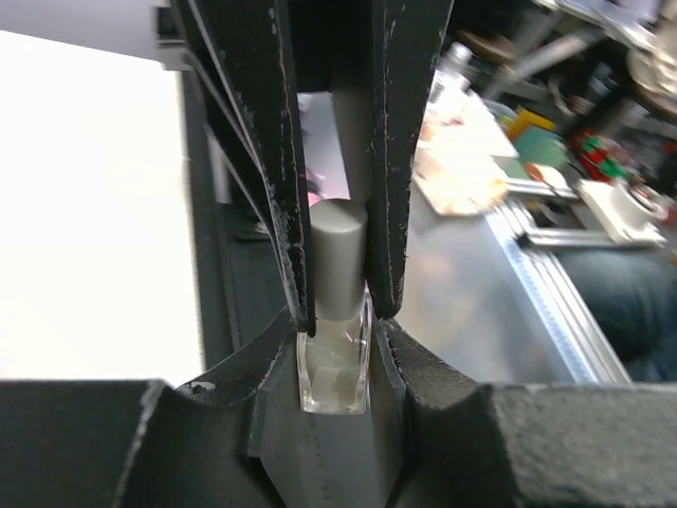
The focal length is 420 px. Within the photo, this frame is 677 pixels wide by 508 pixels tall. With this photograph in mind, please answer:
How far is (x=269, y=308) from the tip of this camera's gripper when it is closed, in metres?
0.328

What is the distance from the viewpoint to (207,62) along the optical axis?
115mm

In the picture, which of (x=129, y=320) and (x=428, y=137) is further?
(x=428, y=137)

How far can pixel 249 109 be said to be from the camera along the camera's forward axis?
0.273ft

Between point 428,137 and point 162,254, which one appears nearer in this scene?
point 162,254

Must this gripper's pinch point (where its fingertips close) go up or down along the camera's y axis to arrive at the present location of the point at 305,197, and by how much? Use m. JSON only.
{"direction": "up", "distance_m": 0.031}

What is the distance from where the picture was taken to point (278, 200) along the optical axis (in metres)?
0.088

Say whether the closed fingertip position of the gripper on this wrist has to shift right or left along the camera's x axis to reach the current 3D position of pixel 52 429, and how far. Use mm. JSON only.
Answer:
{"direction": "left", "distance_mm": 20}

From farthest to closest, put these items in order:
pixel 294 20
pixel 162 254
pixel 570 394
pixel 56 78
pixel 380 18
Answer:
pixel 56 78
pixel 162 254
pixel 294 20
pixel 380 18
pixel 570 394

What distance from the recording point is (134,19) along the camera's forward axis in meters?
0.633

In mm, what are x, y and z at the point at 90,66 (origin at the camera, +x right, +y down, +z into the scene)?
(-353, -274, 578)

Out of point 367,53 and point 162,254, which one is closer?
point 367,53

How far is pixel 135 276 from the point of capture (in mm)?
431

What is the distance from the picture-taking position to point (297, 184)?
0.289 ft

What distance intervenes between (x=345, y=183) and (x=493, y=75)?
2177 mm

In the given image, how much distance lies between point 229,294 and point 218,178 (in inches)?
6.96

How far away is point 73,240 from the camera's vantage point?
427 millimetres

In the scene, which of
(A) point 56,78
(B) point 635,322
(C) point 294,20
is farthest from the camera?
(B) point 635,322

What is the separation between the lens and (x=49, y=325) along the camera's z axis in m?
0.373

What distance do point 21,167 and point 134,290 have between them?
0.195m

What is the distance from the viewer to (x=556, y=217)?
81.6 cm

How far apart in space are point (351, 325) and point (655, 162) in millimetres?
3709

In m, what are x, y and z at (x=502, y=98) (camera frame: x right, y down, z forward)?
(1.040, -1.034, 2.642)

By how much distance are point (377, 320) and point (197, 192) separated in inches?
18.14

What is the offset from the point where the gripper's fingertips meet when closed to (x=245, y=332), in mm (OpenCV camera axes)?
(-99, 59, 290)

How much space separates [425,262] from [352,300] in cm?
51.5

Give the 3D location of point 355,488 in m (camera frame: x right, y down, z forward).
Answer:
(0.014, 0.216, 0.391)
